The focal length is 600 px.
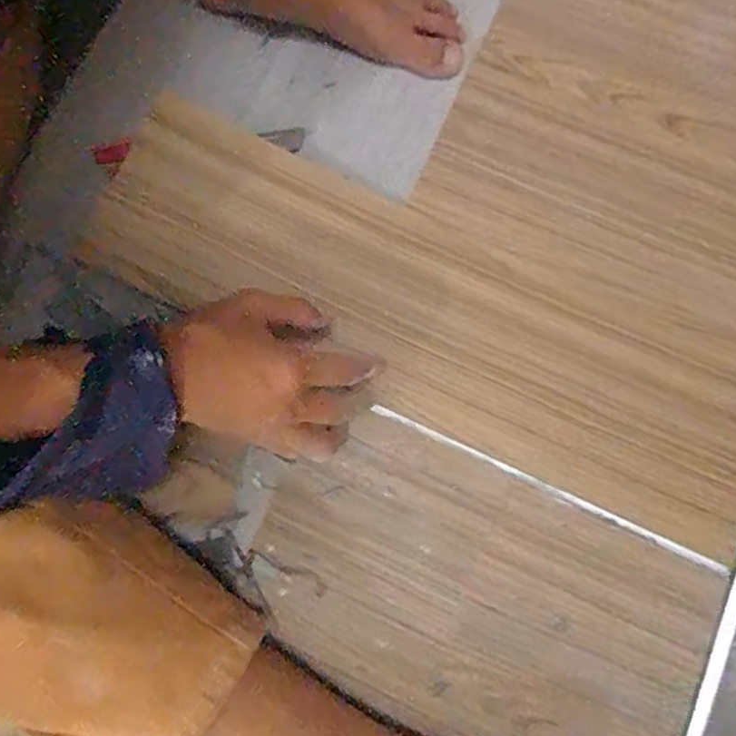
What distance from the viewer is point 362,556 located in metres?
0.451

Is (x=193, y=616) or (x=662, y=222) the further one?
(x=662, y=222)

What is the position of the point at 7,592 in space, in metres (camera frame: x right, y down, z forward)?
(-0.209, 0.130, 0.333)

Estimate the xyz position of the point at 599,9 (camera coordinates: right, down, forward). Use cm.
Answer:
(20.5, -32.3, 54.9)

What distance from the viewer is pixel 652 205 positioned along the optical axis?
0.523m

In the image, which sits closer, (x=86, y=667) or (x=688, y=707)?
(x=86, y=667)

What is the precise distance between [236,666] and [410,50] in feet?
1.599

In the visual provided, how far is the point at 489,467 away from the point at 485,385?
62 mm

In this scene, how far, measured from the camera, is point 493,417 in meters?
0.475

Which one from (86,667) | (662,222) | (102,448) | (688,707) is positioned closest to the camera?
(86,667)

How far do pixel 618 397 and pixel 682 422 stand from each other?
50 mm

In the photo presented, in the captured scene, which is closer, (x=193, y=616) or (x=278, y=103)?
(x=193, y=616)

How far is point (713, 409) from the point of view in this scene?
0.498m

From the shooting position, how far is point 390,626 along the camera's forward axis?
447 mm

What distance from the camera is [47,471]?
36.0 cm

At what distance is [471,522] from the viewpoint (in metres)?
0.464

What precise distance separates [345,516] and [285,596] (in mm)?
70

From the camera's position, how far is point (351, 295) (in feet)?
1.556

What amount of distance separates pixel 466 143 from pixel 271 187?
0.169 m

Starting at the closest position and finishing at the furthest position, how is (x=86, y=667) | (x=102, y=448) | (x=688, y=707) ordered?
(x=86, y=667) → (x=102, y=448) → (x=688, y=707)

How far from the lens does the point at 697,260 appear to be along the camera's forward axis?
520 millimetres

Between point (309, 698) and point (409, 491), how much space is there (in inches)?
6.00

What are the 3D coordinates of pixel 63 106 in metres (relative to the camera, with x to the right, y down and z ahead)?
(-0.235, -0.203, 0.427)
